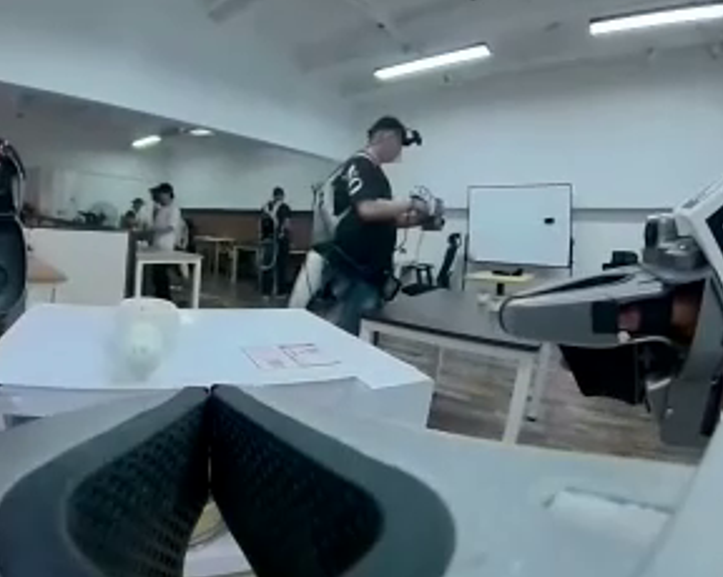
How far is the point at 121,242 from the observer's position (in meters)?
2.875

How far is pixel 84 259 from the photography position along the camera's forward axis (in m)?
2.609

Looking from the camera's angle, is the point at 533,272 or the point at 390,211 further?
the point at 533,272

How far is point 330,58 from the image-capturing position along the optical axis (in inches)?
168.92

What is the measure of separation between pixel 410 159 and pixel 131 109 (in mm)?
3681

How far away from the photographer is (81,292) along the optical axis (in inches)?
104.74

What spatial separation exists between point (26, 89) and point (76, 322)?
3.063m

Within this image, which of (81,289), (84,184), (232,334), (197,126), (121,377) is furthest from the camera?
(84,184)

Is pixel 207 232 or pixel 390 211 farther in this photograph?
pixel 207 232

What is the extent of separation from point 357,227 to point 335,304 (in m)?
0.441

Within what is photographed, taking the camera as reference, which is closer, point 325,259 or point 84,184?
point 325,259

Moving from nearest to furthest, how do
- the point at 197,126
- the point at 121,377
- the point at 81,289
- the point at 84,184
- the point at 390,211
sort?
the point at 121,377 < the point at 390,211 < the point at 81,289 < the point at 197,126 < the point at 84,184

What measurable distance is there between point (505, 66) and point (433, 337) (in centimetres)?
390.9

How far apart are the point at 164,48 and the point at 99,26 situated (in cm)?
71.5

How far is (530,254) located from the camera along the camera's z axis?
15.280 feet

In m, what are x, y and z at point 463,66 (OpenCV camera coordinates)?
(1.429, -2.633, 4.423)

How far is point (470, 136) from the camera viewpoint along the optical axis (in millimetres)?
4835

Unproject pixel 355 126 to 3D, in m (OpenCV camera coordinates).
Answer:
(0.009, -2.395, 5.510)

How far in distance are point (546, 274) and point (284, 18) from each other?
4174 millimetres

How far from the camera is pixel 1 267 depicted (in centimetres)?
115.2

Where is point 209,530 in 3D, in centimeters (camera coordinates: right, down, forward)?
(-15.2, 29.3, 40.6)

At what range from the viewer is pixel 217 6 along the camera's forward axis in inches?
118.72

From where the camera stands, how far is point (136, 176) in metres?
4.690
